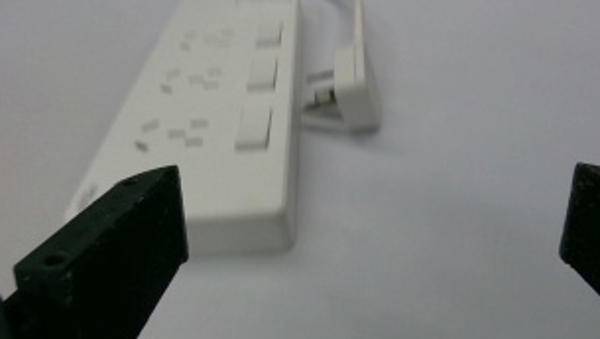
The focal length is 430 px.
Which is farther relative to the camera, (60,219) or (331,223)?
(60,219)

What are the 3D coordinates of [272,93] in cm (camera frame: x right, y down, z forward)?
(-1.3, -3.7, 21.2)

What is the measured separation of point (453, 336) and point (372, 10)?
251 mm

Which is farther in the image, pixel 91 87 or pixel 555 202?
pixel 91 87

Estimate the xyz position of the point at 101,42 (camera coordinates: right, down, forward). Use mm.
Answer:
(-146, -94, 326)

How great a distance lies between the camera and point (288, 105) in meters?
0.204

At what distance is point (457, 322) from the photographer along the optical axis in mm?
145

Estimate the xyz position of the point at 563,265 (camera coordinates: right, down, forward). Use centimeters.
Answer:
(9.9, 3.6, 15.4)

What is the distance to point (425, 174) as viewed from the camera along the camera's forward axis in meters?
0.195

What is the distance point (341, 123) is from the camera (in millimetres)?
229

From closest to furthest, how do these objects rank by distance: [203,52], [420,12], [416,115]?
1. [416,115]
2. [203,52]
3. [420,12]

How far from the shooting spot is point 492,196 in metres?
0.182

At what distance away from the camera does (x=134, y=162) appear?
0.188m

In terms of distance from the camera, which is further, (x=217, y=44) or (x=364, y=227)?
(x=217, y=44)

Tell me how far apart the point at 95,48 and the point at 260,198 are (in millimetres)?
227

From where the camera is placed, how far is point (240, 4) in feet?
0.948

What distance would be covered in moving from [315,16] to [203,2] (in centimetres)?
8.2

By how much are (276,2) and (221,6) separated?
0.038m

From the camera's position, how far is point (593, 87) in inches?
8.88

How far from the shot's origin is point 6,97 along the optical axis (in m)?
0.284

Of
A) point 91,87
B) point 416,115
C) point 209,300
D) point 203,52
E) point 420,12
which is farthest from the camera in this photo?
point 420,12

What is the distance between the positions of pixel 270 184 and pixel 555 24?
242 mm

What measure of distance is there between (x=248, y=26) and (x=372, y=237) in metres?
0.160
